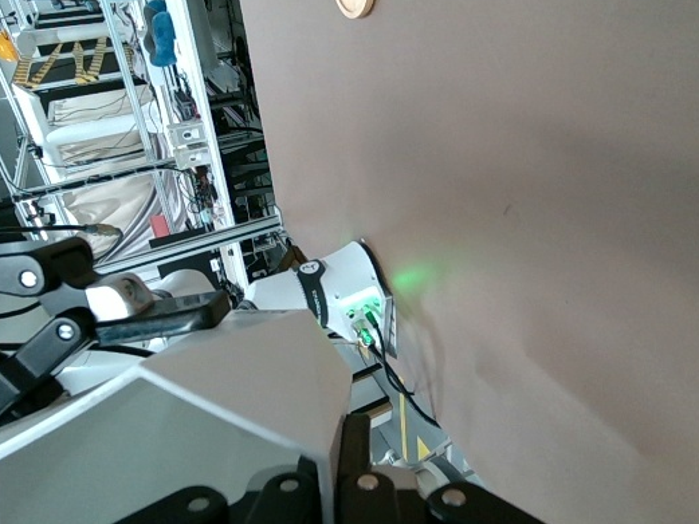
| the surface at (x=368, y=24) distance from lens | 740 mm |
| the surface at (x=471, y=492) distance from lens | 110 mm |
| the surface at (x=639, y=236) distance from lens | 414 mm |
